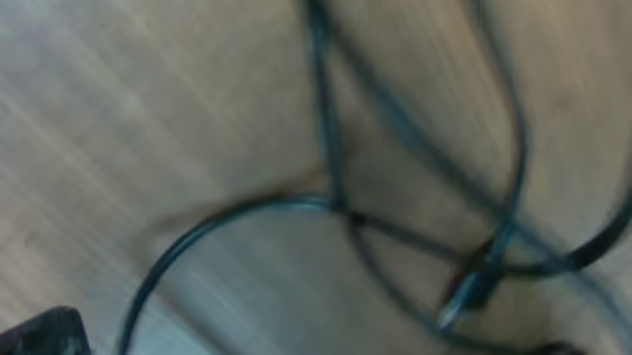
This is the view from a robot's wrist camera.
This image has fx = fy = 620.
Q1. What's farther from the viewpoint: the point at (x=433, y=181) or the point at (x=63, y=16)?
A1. the point at (x=433, y=181)

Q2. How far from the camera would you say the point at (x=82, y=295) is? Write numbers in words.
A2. eighteen centimetres

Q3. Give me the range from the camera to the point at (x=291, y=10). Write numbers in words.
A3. fifteen centimetres

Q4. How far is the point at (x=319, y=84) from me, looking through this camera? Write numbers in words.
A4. sixteen centimetres

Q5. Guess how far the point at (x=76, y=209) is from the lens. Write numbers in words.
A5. seventeen centimetres

